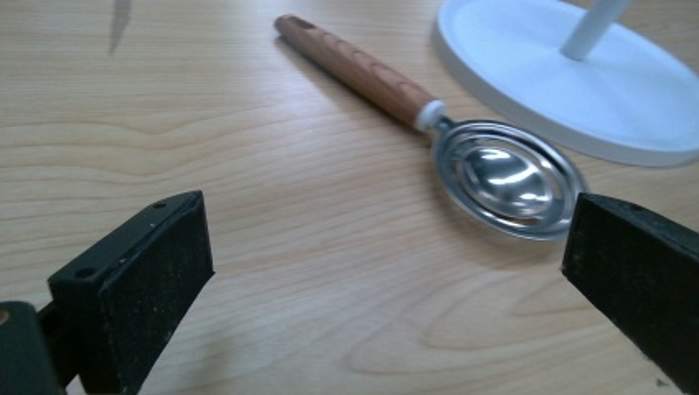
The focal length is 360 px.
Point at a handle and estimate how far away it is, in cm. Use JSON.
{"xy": [358, 69], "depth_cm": 19.3}
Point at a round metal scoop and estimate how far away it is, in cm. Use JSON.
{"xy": [513, 181], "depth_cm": 16.3}
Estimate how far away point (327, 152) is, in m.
0.17
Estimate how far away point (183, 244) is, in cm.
7.6
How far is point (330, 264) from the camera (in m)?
0.13
